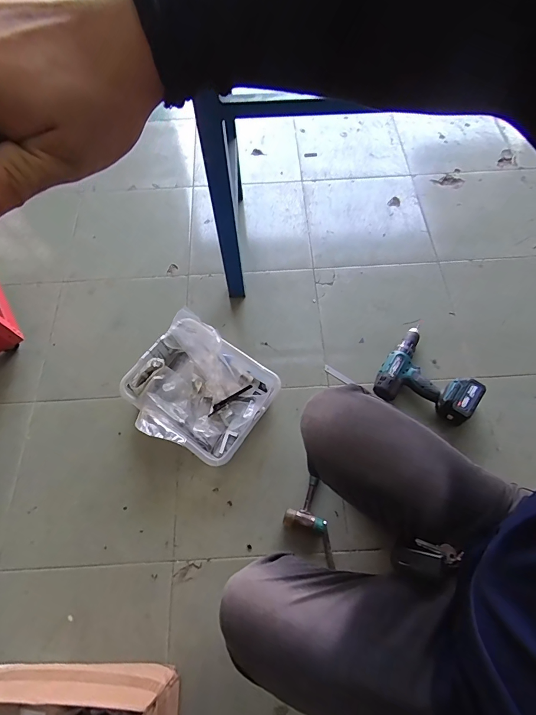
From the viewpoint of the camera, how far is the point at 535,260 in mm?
1194

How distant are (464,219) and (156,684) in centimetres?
157.4

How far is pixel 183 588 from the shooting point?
0.814 metres

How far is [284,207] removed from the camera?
1.319m

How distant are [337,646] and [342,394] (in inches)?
12.89

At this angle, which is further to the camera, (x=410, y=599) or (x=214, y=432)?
(x=214, y=432)

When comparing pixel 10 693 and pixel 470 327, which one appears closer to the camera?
pixel 10 693

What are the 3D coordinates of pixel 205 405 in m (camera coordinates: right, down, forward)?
(-0.166, 0.128, 0.971)

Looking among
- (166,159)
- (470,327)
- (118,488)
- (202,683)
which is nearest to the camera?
(202,683)

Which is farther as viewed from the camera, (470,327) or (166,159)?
(166,159)

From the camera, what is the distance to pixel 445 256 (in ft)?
4.165

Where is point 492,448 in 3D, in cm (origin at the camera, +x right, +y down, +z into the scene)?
(57.7, 23.4, 94.1)

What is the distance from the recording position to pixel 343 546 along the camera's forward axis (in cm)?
84.5

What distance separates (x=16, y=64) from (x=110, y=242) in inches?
49.44

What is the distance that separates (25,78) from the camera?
6.43 inches

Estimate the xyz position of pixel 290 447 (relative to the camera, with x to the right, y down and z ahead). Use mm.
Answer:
(59, 236, 966)

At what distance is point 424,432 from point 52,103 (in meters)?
0.545

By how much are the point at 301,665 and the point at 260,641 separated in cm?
6.8

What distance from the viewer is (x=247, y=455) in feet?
3.087

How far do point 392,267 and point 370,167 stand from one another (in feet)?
1.519

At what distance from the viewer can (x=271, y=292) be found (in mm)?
1163

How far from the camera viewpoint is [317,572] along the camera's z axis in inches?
22.75

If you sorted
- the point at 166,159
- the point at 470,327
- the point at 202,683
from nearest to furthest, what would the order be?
the point at 202,683, the point at 470,327, the point at 166,159
